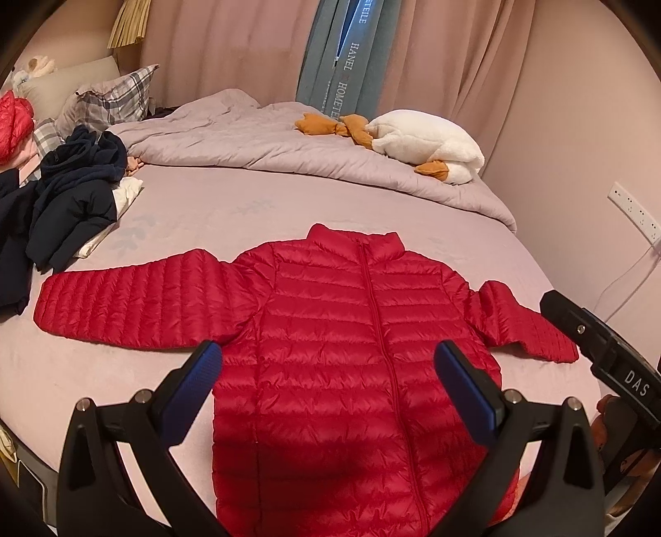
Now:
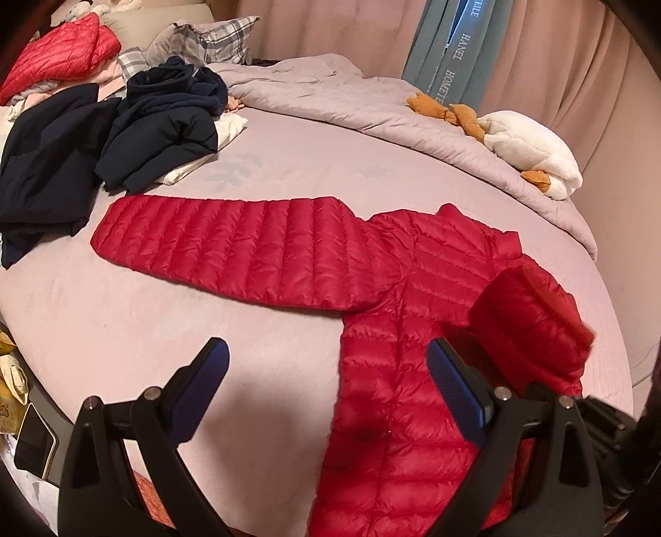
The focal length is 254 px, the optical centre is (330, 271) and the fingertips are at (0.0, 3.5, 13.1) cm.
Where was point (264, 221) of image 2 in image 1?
[149, 281]
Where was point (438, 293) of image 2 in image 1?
[298, 313]
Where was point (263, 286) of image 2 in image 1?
[150, 335]
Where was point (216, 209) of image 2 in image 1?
[116, 276]
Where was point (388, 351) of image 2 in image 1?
[249, 373]
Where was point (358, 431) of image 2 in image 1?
[232, 441]
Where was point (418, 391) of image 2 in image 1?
[276, 403]
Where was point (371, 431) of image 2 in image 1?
[242, 440]
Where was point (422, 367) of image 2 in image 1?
[280, 383]
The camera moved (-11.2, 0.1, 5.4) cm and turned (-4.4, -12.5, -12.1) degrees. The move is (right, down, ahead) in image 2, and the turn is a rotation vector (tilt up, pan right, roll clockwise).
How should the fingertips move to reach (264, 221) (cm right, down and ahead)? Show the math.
Same point in image 1: (149, 281)
Lens distortion: too large to triangulate
Depth ≈ 30.5 cm
Right of the camera ≈ -8.3 cm
Down from the camera ≈ -6.2 cm
Offset = (right, down, depth) − fingertips = (-8.3, -6.2, 30.5) − (0.0, 3.5, 13.1) = (-8.3, -9.7, 17.4) cm
Between the fingers? no
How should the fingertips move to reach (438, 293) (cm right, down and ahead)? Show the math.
Same point in image 1: (298, 313)
Lens distortion: too large to triangulate
Depth ≈ 29.4 cm
Right of the camera ≈ 13.4 cm
Down from the camera ≈ 2.7 cm
Offset = (right, down, depth) − fingertips = (13.4, 2.7, 29.4) − (0.0, 3.5, 13.1) = (13.4, -0.8, 16.3) cm
Between the fingers? no
